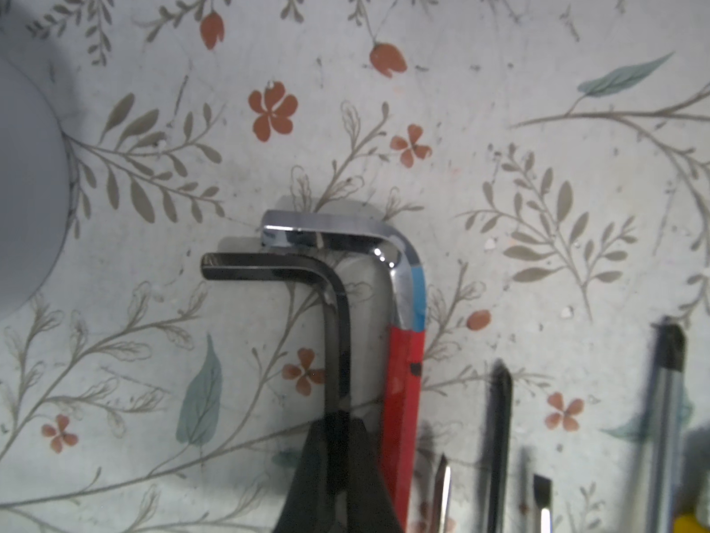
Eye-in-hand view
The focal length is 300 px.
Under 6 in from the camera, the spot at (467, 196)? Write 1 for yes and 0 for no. 1
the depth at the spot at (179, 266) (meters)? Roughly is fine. Roughly 0.09 m from the viewpoint.
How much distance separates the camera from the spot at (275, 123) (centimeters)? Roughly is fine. Somewhere near 9 cm.
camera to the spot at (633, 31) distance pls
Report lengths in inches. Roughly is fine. Approximately 4 in.
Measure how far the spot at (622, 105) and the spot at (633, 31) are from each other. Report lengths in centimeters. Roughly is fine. That's roughly 2 cm.
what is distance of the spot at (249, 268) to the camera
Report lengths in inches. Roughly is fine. Depth: 4 in.
